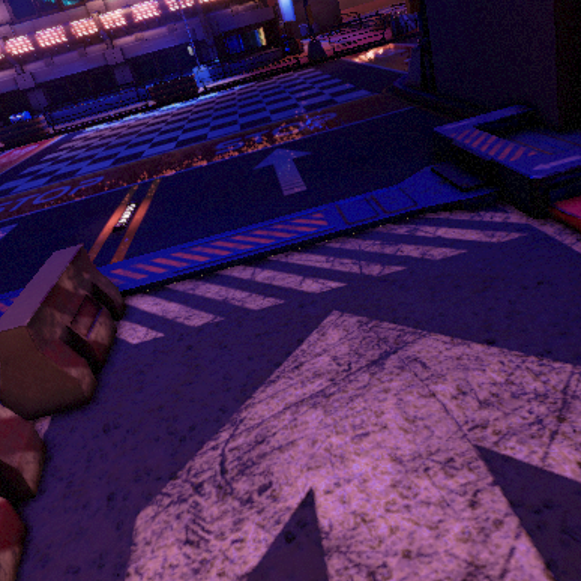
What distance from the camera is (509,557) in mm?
2318

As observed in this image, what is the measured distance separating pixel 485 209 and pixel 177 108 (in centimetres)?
1780

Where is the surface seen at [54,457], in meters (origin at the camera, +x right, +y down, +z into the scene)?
(-1.66, 1.13, 3.56)

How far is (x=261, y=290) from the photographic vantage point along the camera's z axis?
4805mm

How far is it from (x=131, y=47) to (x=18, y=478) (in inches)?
1035

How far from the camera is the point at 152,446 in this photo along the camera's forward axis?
3408mm

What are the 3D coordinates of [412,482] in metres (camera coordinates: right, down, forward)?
(0.64, 0.98, 2.72)

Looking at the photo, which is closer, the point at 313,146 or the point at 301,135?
the point at 313,146

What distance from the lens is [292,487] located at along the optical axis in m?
2.88

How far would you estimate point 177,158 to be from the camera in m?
11.1

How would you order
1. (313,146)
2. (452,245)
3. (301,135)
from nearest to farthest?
(452,245) < (313,146) < (301,135)

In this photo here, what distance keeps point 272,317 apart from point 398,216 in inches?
78.6

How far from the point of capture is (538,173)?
14.7 feet

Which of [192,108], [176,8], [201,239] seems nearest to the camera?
[201,239]

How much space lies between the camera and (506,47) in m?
6.34

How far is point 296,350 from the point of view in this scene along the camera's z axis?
3.88 metres

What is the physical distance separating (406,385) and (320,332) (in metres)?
0.91

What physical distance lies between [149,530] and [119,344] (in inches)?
82.2

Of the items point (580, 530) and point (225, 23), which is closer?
point (580, 530)

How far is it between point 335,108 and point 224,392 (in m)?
9.66

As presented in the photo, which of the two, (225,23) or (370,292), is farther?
(225,23)

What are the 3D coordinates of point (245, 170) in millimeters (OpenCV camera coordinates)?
(-844, -2284, 8699)

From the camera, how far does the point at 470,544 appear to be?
240 centimetres
